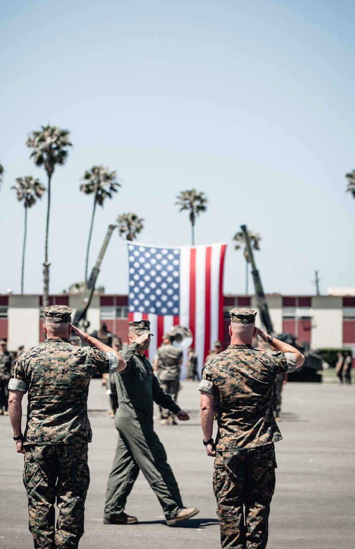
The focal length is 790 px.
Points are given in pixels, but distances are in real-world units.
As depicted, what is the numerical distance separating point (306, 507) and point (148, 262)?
70.6 feet

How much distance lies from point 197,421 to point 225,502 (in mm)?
14195

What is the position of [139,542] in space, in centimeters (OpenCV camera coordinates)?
(-33, 236, 699)

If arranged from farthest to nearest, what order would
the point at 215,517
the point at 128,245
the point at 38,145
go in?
the point at 38,145 → the point at 128,245 → the point at 215,517

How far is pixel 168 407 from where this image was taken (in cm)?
809

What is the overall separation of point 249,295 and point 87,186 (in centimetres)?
1632

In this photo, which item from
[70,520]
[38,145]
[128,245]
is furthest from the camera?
[38,145]

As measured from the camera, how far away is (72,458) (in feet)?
18.3

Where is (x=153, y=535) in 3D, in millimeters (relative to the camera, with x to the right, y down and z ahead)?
(-222, 2407, 7344)

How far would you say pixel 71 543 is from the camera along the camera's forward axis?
5.53 meters

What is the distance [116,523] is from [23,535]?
1.10m

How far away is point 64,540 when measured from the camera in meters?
5.51

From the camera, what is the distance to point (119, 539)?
7088 millimetres

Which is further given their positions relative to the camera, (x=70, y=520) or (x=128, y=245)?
(x=128, y=245)

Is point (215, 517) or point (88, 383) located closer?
point (88, 383)

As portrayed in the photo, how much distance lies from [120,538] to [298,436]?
986 centimetres

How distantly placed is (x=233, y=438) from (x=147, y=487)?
508cm

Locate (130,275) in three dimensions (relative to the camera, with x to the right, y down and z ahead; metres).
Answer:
(-1.79, 0.03, 30.10)

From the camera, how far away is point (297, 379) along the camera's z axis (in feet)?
150

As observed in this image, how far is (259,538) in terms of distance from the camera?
5.68 metres

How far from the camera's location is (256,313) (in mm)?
6255

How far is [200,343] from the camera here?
3017cm
